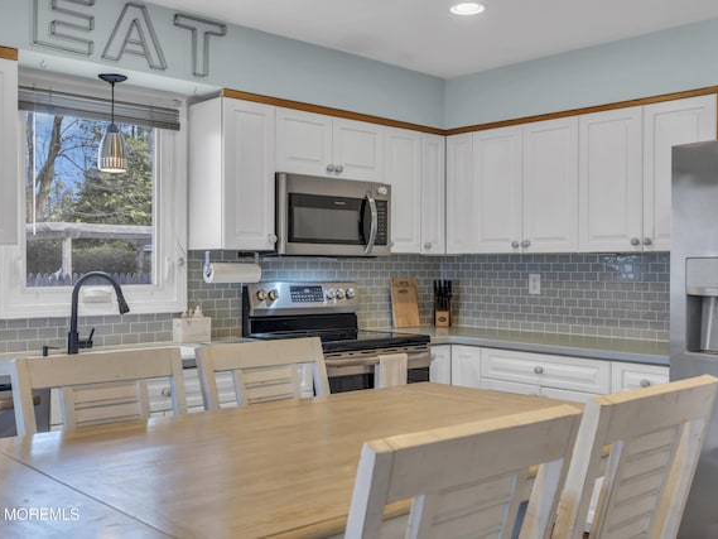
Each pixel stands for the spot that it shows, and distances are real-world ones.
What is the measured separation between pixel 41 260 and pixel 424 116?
2.37m

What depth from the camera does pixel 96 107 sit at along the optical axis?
151 inches

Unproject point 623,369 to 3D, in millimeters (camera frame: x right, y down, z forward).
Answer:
(1241, 467, 3823)

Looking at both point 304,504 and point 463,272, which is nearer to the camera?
point 304,504

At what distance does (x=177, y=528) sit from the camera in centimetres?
125

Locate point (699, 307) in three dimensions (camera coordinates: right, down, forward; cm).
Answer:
(142, 16, 339)

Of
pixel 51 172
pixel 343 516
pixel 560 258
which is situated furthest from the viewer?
pixel 560 258

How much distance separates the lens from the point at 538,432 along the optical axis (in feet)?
3.85

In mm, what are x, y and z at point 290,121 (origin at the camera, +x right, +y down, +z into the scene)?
(-351, -761, 4202)

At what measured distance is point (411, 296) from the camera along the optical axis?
17.1ft

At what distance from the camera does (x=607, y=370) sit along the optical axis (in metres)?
3.89

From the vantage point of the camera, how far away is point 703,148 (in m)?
3.34

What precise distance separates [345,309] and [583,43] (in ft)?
6.47

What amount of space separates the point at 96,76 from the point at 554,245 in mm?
2494

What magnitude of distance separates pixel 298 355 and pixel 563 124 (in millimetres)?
2443

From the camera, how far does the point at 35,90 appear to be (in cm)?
365

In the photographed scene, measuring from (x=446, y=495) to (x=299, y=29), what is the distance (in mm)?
3321

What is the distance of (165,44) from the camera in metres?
3.71

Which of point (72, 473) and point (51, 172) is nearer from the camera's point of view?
point (72, 473)

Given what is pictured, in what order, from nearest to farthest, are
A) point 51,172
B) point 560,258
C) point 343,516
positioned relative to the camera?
point 343,516 < point 51,172 < point 560,258

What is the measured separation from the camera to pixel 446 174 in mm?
5005

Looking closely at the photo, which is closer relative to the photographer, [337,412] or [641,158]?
[337,412]

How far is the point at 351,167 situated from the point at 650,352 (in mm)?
1828
